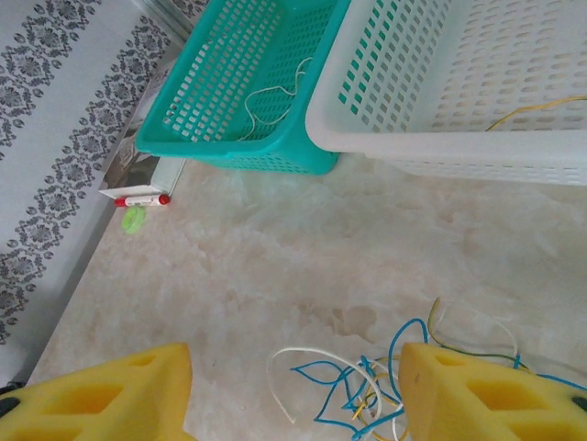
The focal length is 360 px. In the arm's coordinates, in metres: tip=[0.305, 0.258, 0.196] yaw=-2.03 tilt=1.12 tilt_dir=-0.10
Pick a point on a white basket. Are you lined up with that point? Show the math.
White basket: pixel (420, 73)
Going straight down, the gripper lands at: (468, 409)
Offset right in the image ≈ 0.032 m (as if seen from straight overhead; perspective puts the point's pixel left of the landing spot)
Offset up in the image ≈ 0.261 m
Image right, in the arm's axes = (cos(yaw), sin(yaw)) = (cos(-2.03), sin(-2.03)) = (-0.443, -0.896)
Image up, in the arm's axes = (-sin(yaw), cos(yaw)) = (0.896, -0.443)
Move = offset right * image right + offset up * image up = 0.032 * (-0.443, -0.896) + 0.261 * (0.896, -0.443) = (0.220, -0.144) m
New position = tip + move = (0.305, 0.258) + (0.220, -0.144) = (0.525, 0.114) m
Length of the move = sqrt(0.220^2 + (-0.144)^2) = 0.263 m
Lined up (within 0.02 m)? 0.263 >= 0.02, so no
